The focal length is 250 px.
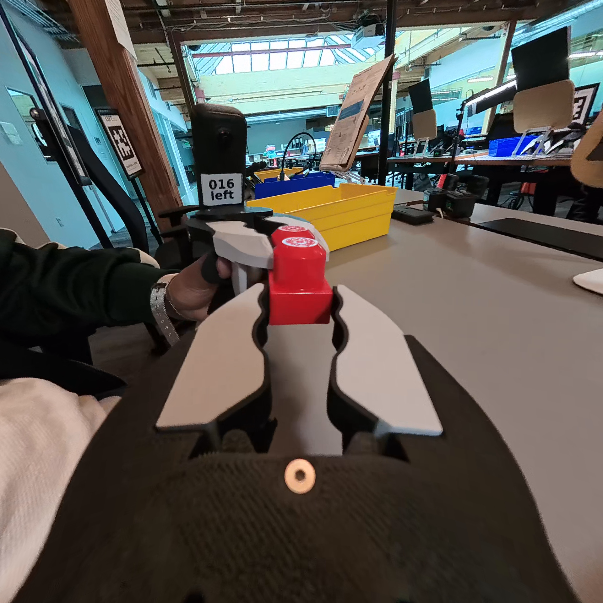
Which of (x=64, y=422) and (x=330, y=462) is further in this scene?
(x=64, y=422)

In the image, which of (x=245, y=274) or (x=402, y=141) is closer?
(x=245, y=274)

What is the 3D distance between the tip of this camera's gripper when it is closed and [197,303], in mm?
170

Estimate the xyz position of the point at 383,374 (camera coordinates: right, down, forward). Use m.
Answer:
(0.025, 0.023, 0.078)

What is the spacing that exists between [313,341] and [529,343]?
0.224 m

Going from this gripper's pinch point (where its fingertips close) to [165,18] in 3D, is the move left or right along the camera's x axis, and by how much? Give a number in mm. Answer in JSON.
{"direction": "left", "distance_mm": 2203}

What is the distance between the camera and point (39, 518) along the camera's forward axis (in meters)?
0.164

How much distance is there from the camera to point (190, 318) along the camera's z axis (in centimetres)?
29.2

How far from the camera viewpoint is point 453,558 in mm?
41

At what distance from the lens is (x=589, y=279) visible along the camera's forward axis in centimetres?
33.8

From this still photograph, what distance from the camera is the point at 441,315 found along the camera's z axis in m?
0.316

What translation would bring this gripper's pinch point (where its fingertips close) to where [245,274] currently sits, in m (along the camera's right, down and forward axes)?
(-0.037, -0.011, 0.024)

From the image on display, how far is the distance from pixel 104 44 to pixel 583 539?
2166 millimetres

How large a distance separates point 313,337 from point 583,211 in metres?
1.935

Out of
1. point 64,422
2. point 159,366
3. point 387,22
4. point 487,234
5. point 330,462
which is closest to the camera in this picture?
point 330,462

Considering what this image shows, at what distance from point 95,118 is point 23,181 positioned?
8.722 ft

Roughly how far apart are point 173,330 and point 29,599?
0.954 feet

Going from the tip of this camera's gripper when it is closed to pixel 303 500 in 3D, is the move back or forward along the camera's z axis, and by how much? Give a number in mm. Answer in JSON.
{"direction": "back", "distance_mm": 98}

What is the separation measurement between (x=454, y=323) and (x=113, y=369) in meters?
1.690

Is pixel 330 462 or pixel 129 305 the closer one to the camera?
pixel 330 462

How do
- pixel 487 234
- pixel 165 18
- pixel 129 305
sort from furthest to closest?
pixel 165 18 → pixel 487 234 → pixel 129 305

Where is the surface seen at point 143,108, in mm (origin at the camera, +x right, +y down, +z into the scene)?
(-901, -1102, 1444)

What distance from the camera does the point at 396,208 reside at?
72.0 cm

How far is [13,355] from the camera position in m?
0.278

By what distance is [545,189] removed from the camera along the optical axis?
5.901 feet

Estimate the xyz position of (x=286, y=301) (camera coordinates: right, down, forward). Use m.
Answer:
(-0.008, 0.000, 0.125)

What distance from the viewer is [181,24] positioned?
421.6cm
